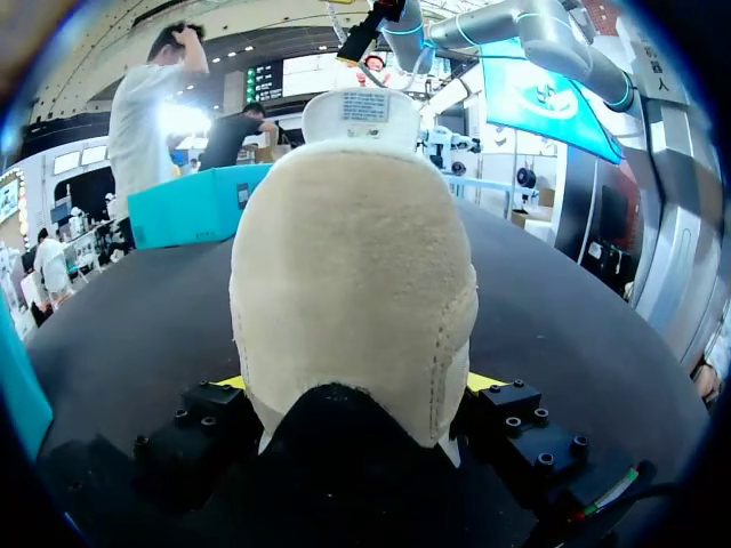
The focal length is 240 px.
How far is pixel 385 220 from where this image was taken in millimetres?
52

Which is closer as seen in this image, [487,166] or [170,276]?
[170,276]

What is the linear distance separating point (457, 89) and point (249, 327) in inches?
237.99

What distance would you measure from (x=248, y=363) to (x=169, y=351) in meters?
0.16

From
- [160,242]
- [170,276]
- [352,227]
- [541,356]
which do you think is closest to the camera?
[352,227]

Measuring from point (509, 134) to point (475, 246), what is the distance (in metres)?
4.17

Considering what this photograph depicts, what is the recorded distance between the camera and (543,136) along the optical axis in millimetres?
939

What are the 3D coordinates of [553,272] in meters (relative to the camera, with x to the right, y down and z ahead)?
(0.276, -0.011, 0.270)

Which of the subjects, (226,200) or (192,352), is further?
(226,200)

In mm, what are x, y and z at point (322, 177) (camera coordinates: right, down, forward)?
(-9, -23, 50)

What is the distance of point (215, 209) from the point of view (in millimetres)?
367

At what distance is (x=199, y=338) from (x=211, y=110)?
7400mm

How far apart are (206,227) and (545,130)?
164.2 cm

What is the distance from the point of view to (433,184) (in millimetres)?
52

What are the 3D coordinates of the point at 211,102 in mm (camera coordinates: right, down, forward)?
(-4087, -4820, 4216)

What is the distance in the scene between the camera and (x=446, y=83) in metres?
4.21

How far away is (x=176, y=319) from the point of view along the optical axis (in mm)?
184

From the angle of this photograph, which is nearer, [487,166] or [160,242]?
[160,242]

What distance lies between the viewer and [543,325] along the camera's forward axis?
17.2 centimetres

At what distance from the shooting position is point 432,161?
278.0cm

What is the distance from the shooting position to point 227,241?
395mm

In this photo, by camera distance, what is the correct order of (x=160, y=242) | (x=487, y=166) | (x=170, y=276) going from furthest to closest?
(x=487, y=166) > (x=160, y=242) > (x=170, y=276)

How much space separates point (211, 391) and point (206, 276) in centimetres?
25.5
